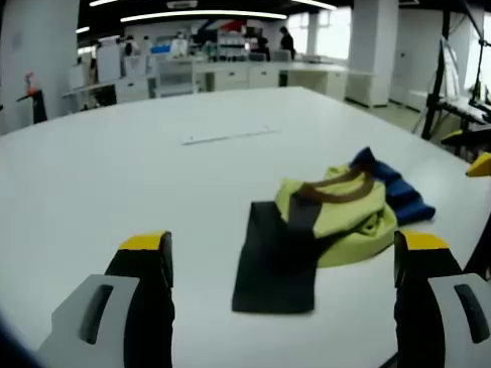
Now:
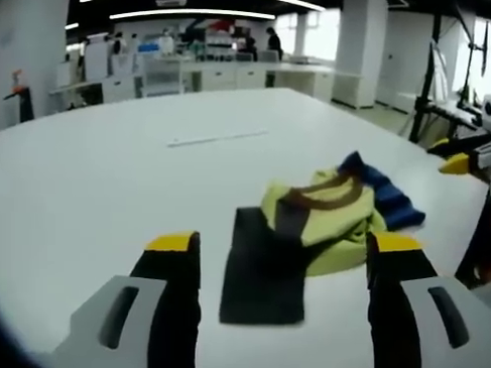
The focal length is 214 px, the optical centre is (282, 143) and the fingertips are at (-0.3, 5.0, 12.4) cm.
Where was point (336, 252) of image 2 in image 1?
[347, 244]
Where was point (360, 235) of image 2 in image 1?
[371, 228]
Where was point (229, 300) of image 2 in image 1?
[241, 291]
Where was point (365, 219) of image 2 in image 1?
[376, 213]
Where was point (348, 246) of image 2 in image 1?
[359, 239]
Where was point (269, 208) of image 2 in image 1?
[283, 202]
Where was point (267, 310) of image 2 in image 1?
[279, 299]
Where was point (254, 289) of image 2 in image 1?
[266, 280]
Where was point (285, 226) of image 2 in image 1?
[297, 219]
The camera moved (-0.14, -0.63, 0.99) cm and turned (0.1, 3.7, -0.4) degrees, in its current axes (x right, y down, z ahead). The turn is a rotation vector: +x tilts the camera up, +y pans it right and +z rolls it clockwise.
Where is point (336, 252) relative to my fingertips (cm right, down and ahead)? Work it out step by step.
Match in image 1: (347, 244)
Lens distortion: too large to triangulate
Depth ≈ 23.3 cm
Right of the camera ≈ 6.7 cm
Down from the camera ≈ 13.4 cm
Offset = (right, down, depth) - fingertips = (6.7, 13.4, 23.3) - (-0.3, 5.0, 12.4) = (7.0, 8.4, 10.9) cm
Would the fingertips close on that exact spot? no
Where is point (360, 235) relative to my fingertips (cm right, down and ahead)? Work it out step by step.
Match in image 1: (371, 228)
Lens distortion: too large to triangulate
Depth ≈ 26.2 cm
Right of the camera ≈ 10.8 cm
Down from the camera ≈ 12.7 cm
Offset = (right, down, depth) - fingertips = (10.8, 12.7, 26.2) - (-0.3, 5.0, 12.4) = (11.1, 7.7, 13.8) cm
Would the fingertips close on that exact spot? no
